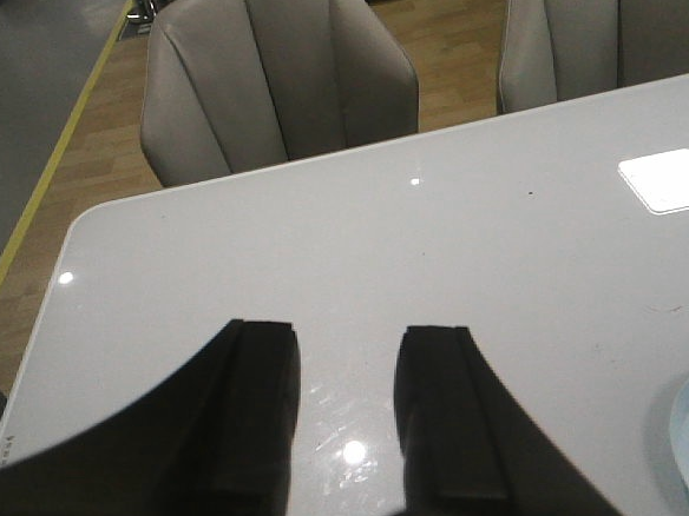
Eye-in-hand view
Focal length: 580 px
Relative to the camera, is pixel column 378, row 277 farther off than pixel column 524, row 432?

Yes.

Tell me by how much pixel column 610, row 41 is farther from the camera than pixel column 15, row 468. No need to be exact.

From the camera, pixel column 610, row 41 is more distant than pixel column 15, row 468 by 91cm.

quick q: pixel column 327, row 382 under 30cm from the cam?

No.

